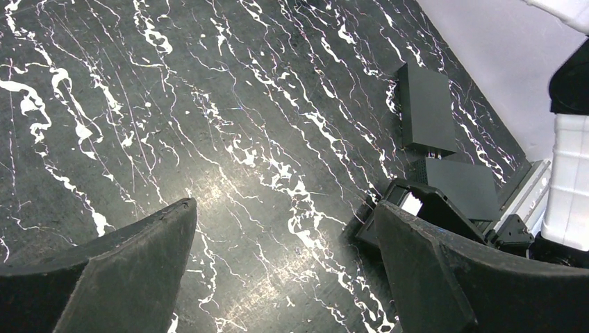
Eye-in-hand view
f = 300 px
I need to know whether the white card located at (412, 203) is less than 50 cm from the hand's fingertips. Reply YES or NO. YES
